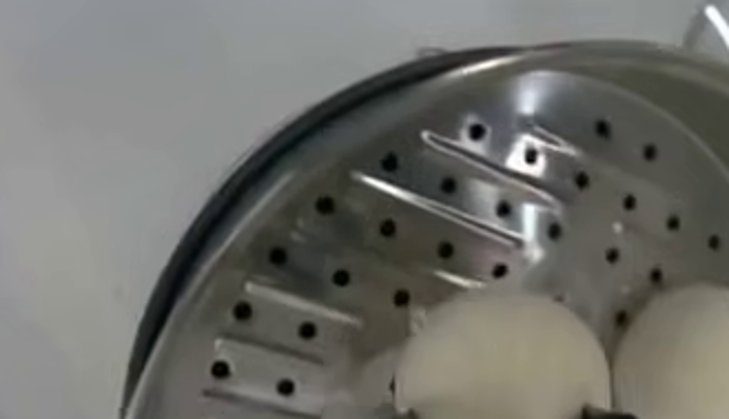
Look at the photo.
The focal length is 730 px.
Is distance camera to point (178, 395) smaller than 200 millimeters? no
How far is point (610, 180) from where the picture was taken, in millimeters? about 291 millimeters
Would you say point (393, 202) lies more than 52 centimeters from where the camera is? no
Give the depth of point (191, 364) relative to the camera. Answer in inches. about 10.5 inches
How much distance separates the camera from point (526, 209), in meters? about 0.285 meters
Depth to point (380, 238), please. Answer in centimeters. about 27.5 centimeters
